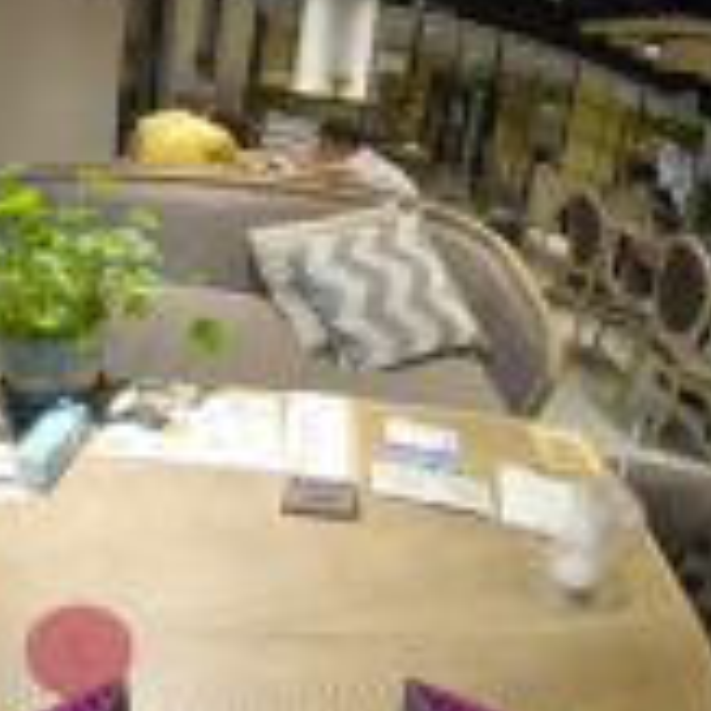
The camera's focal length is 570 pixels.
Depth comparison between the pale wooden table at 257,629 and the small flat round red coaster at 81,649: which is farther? the pale wooden table
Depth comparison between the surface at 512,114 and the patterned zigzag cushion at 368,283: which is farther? the surface at 512,114
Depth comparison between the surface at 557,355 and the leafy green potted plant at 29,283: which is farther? the surface at 557,355
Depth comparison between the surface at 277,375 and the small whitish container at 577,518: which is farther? the surface at 277,375
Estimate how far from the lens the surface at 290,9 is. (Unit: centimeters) 530.3 cm
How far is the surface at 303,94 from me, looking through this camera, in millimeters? 4429 mm
